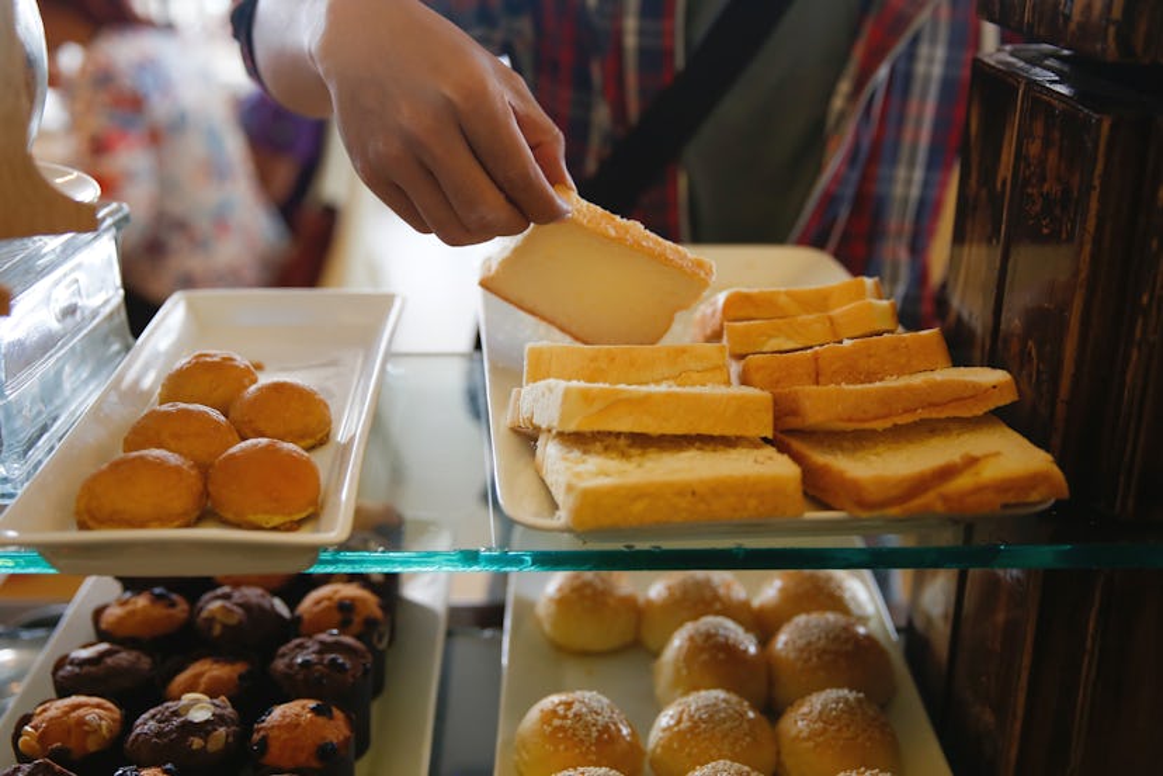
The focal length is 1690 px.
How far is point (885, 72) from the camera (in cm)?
105.6
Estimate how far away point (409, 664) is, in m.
0.846
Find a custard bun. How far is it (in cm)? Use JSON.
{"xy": [828, 658], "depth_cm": 81.2}
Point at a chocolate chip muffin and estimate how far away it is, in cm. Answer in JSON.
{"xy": [329, 676], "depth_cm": 76.7}
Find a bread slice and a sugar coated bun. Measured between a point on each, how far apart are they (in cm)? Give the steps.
Bread slice: pixel (924, 468), depth ≈ 63.6 cm
Sugar coated bun: pixel (142, 492), depth ≈ 62.9 cm
Difference in the image plane ≈ 29.3 cm
Depth difference = 63.6 − 62.9 = 0.7 cm
Total distance = √(difference in the image plane² + depth difference²) = √(29.3² + 0.7²) = 29.3 cm
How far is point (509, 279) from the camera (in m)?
0.773
